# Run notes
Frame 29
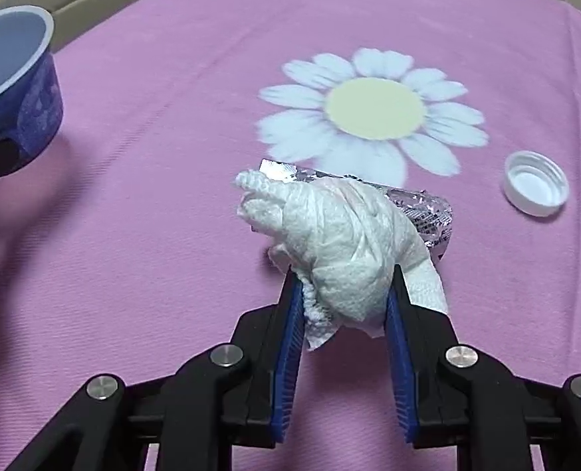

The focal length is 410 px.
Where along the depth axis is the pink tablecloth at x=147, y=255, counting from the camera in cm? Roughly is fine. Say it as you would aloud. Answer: Eighteen centimetres.
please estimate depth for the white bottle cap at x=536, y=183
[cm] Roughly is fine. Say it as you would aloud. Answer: Twenty centimetres.
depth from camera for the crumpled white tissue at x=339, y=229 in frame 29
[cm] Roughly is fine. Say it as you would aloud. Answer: Ten centimetres.
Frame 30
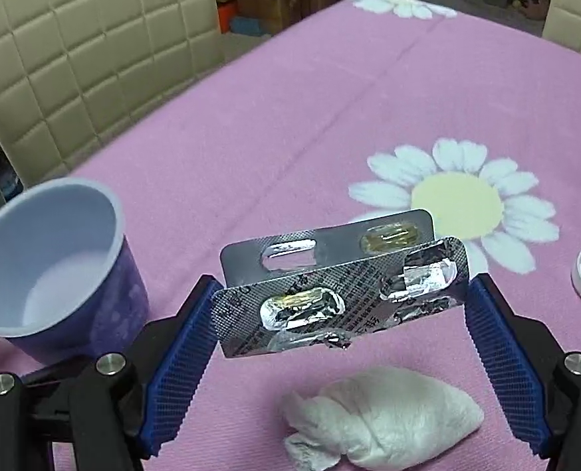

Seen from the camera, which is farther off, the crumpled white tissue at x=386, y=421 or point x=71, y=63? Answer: Point x=71, y=63.
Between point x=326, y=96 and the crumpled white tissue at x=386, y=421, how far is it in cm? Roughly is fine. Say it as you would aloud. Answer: Twenty-seven centimetres.
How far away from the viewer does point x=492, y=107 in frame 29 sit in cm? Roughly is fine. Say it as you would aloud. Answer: Twenty-four centimetres.
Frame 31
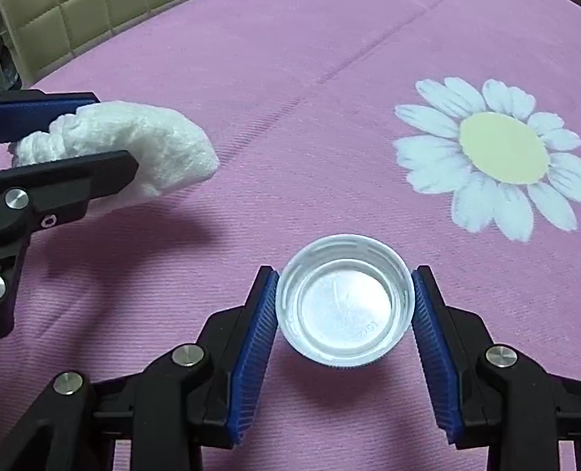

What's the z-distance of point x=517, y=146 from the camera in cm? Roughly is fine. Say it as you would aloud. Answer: Twenty-two centimetres.
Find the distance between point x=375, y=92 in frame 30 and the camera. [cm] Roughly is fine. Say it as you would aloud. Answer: Thirty-four centimetres.
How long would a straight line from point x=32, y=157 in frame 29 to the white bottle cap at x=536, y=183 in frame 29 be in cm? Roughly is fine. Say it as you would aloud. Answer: Twenty-seven centimetres.
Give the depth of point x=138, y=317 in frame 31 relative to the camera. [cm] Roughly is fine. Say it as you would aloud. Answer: Sixteen centimetres.
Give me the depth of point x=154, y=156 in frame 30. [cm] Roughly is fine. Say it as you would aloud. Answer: Thirty centimetres.
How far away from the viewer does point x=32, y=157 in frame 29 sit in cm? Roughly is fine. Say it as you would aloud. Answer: Seventeen centimetres.
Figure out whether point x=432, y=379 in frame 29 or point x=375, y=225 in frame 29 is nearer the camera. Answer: Point x=432, y=379 in frame 29.
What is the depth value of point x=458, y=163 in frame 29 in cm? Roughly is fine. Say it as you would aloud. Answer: Twenty-one centimetres.
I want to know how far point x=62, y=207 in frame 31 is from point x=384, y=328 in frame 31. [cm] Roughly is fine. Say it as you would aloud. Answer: Ten centimetres.
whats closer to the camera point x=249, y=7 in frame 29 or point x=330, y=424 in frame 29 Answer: Point x=330, y=424 in frame 29.
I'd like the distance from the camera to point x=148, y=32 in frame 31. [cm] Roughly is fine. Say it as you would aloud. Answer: Twenty-six centimetres.
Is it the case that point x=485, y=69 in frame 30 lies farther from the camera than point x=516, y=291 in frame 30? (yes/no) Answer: Yes.
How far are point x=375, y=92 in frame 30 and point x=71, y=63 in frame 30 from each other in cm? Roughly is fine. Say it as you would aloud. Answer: Forty centimetres.
